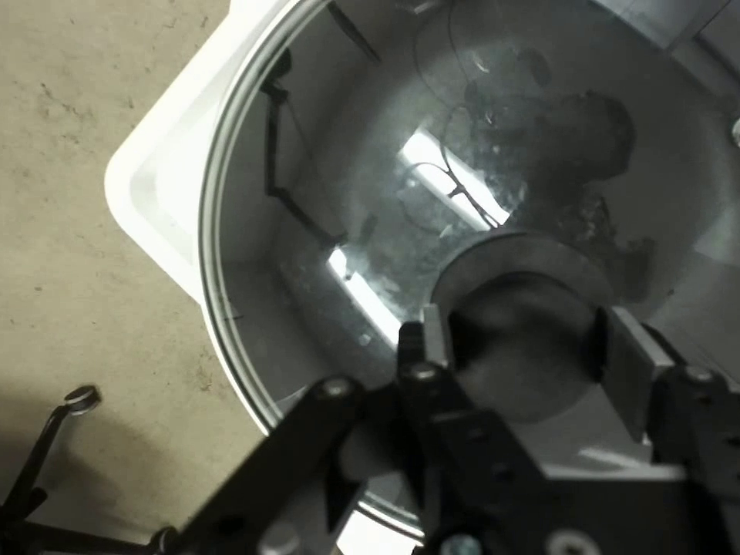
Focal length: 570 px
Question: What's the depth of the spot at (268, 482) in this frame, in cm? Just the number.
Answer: 9.5

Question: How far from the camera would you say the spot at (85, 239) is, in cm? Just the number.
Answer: 127.9

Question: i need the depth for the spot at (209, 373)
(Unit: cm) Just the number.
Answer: 133.8

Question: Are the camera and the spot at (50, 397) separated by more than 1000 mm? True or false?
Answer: true

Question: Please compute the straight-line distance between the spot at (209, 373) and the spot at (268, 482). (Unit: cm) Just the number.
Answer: 130.6

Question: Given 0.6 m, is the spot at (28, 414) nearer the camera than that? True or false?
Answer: false

